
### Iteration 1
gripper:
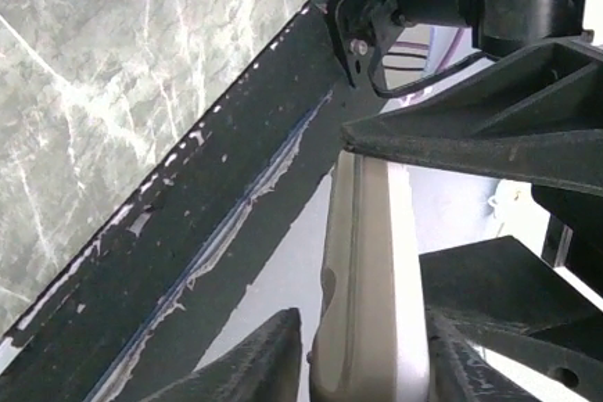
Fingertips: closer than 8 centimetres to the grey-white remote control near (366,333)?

yes


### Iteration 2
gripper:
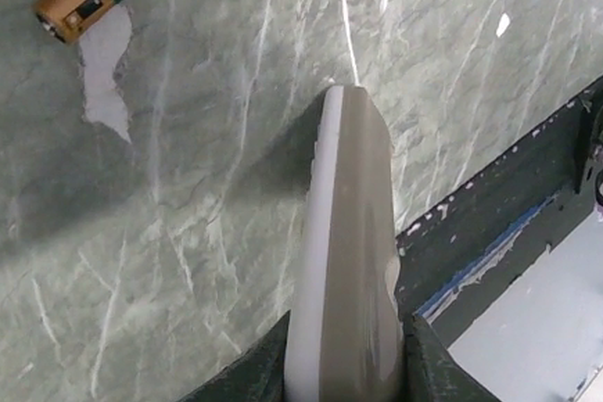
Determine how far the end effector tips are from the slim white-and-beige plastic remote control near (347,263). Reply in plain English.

The slim white-and-beige plastic remote control near (347,263) sits 3.5 centimetres from the gripper's fingertips.


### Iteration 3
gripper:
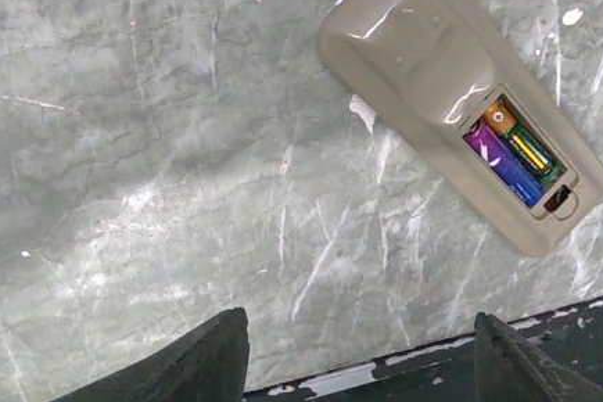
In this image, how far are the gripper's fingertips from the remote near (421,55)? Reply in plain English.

Distance from the fingertips to the remote near (421,55): 9.3 centimetres.

